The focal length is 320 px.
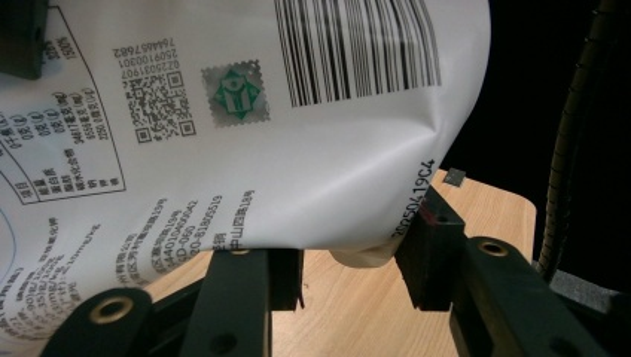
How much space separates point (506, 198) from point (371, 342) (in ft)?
0.879

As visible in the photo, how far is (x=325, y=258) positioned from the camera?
269 mm

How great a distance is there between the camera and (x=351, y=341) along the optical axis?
8.07 inches

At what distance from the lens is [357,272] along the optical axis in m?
0.256

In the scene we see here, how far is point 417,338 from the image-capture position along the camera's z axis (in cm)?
21.1

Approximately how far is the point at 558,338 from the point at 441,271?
26 millimetres

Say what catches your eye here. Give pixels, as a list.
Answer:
- white pouch [298, 149]

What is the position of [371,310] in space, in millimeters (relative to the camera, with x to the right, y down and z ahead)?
(39, 92, 227)

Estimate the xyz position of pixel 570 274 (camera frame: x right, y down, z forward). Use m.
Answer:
(0.858, 0.322, 1.079)

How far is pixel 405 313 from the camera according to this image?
8.93 inches

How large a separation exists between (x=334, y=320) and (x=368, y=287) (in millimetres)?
41

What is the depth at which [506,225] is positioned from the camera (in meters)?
0.330

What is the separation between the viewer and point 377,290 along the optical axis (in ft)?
0.795

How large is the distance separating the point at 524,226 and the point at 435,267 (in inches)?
12.65

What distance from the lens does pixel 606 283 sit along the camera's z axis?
3.382 ft
